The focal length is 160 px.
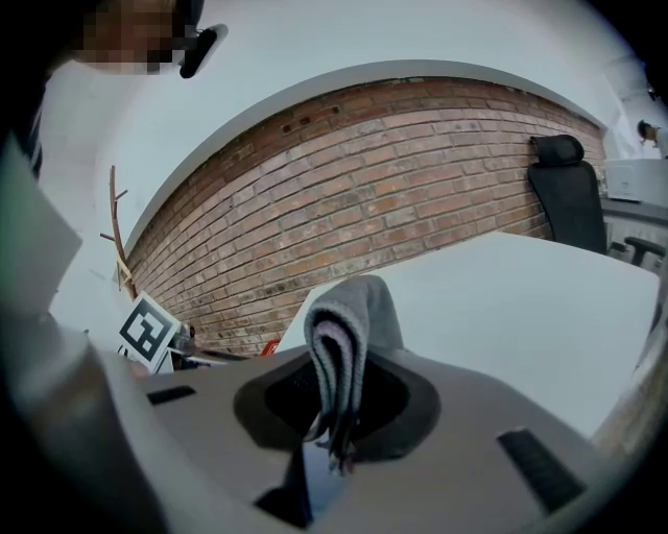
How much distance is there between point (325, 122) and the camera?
18.29 inches

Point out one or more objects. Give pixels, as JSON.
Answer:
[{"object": "folded grey cloth", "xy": [343, 335]}]

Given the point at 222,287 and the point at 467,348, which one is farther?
the point at 222,287

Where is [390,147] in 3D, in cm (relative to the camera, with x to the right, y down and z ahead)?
(18.4, -42.3, 47.3)

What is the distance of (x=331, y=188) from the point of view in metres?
0.530

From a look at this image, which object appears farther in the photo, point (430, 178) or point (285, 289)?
point (285, 289)

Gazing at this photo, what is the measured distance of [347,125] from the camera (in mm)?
463

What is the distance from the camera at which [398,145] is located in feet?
1.533

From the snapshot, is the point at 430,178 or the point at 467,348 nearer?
the point at 467,348

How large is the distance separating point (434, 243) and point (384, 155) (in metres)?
0.372

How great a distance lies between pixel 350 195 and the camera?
0.531 metres

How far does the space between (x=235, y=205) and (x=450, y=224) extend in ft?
2.860

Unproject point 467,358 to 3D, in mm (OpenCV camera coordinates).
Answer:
(184, 134, 170)

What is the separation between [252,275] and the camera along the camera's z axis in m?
0.649

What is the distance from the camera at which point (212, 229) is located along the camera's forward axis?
613mm

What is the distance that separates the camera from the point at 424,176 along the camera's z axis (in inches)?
19.19

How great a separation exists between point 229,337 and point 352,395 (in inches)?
40.61

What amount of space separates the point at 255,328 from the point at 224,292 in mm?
239
